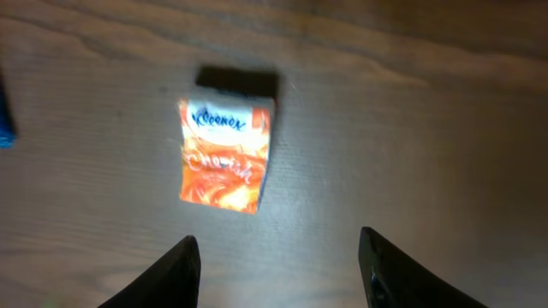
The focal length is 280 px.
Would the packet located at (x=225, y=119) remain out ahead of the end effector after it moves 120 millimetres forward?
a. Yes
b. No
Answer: b.
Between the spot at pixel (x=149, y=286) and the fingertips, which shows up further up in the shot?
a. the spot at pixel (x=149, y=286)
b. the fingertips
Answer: b.
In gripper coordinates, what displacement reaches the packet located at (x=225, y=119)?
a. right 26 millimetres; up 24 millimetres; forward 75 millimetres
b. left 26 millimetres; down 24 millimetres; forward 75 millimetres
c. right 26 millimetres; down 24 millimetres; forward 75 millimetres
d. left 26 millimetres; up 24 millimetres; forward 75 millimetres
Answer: d.
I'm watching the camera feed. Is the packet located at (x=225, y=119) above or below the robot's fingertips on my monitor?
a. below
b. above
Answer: b.
